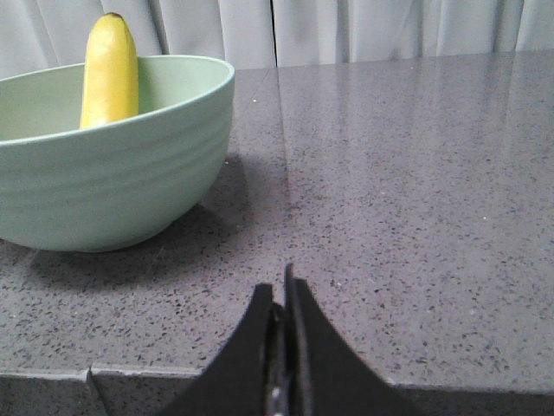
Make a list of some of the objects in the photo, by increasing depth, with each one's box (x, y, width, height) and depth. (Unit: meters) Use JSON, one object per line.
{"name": "light green bowl", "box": [0, 55, 235, 196], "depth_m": 0.207}
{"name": "yellow corn cob", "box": [81, 13, 57, 115], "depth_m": 0.316}

